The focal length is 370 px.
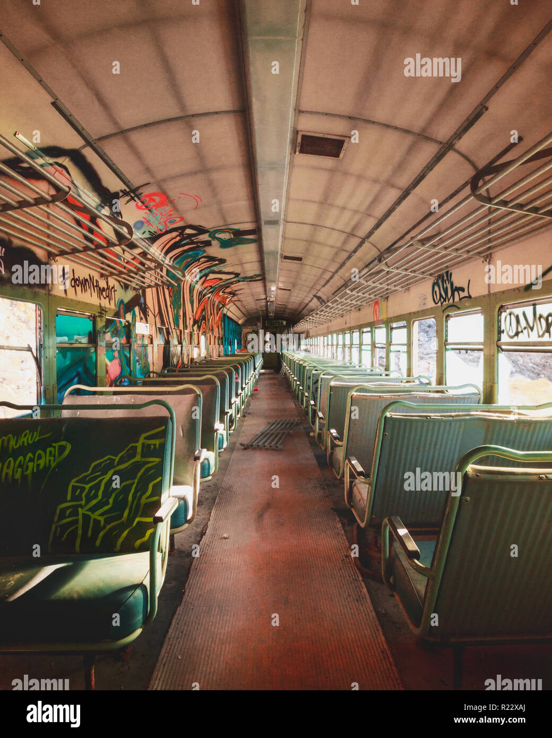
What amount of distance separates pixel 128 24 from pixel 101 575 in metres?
3.29

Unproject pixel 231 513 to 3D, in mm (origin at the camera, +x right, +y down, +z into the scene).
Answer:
(-476, 1552, 3943)

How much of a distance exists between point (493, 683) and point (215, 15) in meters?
4.27

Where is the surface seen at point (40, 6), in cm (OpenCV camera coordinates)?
(-138, -212, 214)

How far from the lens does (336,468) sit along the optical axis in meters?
3.93

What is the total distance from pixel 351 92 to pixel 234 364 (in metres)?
6.01

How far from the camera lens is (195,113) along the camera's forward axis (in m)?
3.34

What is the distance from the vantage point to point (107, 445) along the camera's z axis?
224cm

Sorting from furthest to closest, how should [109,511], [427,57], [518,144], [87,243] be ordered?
1. [87,243]
2. [518,144]
3. [427,57]
4. [109,511]

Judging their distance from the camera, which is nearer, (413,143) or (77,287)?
(413,143)

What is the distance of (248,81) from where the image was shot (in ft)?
9.37

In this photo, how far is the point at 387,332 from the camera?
947 centimetres

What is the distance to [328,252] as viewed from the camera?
820cm

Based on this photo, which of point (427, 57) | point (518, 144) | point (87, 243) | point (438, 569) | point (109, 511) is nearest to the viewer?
point (438, 569)

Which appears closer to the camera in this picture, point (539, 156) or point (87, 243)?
point (539, 156)

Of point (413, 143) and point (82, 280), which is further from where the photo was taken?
point (82, 280)

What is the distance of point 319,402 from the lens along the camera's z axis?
5695 mm

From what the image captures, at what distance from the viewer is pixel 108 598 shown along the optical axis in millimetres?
1617

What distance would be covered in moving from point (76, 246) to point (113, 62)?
191 cm

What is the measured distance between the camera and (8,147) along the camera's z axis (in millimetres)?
2150

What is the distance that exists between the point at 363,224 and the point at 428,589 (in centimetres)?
555

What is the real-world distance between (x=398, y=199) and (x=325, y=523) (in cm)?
407

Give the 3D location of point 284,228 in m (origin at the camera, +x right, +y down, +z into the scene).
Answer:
(0.16, -2.70, 7.07)
